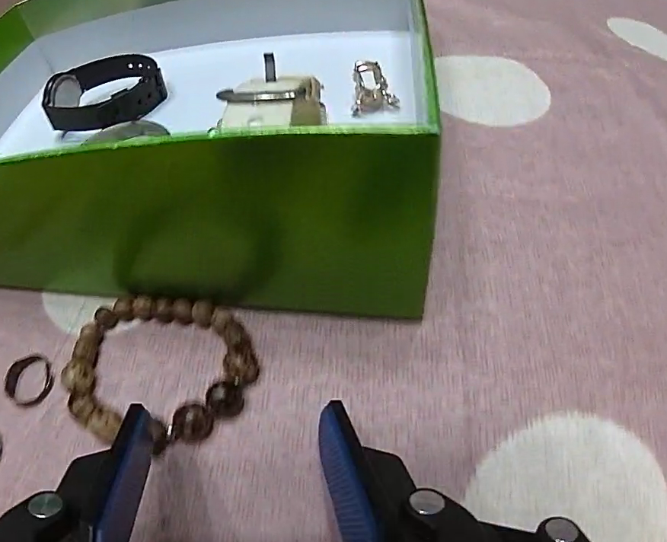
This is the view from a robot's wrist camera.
The distance between the lens and the cream watch at (276, 103) is 0.118 m.
The distance between the lens and point (464, 110) is 0.213 m.
Looking at point (68, 91) and the green box at (170, 205), the camera sits closer to the green box at (170, 205).
